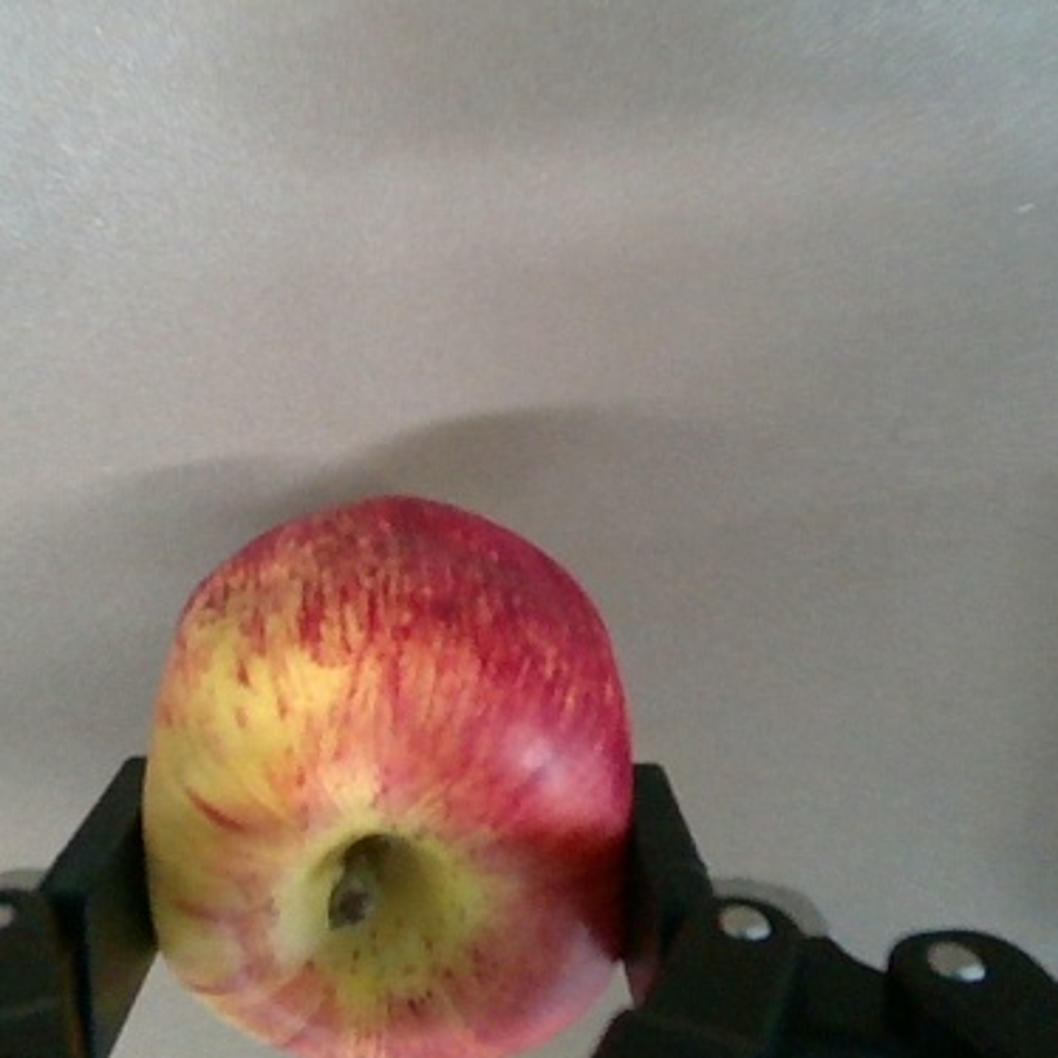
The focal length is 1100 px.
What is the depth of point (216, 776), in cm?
12.9
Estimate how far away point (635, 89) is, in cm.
18.7
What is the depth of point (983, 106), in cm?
19.1
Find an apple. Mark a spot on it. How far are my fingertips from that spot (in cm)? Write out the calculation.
Where the fingertips would meet: at (392, 848), depth ≈ 16.4 cm
Apple: at (386, 773), depth ≈ 12.7 cm
Ahead = object depth − fingertip depth = 12.7 − 16.4 = -3.7 cm
Right of the fingertips ≈ 0.2 cm
Down from the fingertips ≈ -2.3 cm
Straight-line distance = √(ahead² + right² + down²) = √((-3.7)² + 0.2² + (-2.3)²) = 4.4 cm
